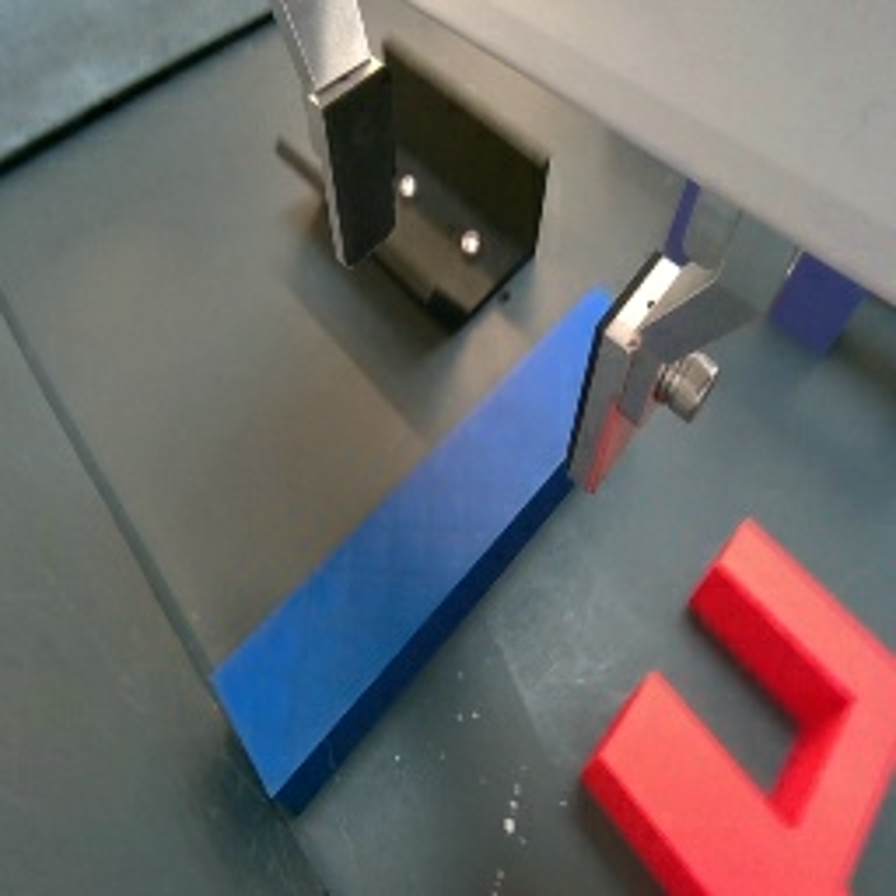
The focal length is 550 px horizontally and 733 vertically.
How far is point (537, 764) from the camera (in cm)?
20.2
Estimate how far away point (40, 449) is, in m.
0.236
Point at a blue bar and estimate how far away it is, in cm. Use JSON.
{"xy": [313, 680], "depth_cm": 17.8}
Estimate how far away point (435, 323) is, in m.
0.291
